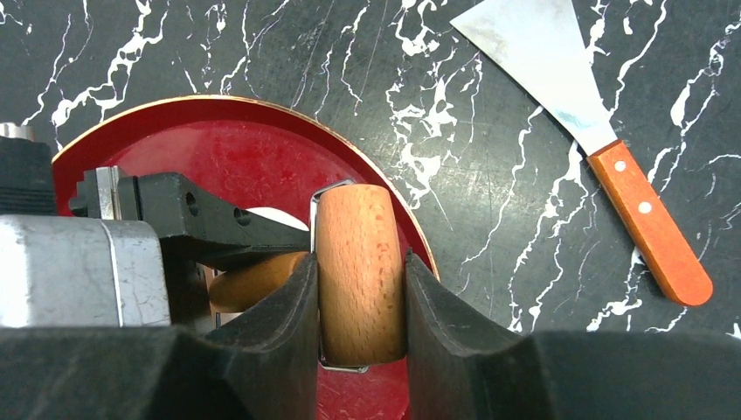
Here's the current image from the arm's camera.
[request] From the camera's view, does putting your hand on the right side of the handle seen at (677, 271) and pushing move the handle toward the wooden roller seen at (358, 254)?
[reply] yes
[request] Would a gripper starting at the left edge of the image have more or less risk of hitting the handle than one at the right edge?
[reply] less
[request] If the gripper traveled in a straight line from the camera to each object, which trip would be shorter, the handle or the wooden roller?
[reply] the wooden roller
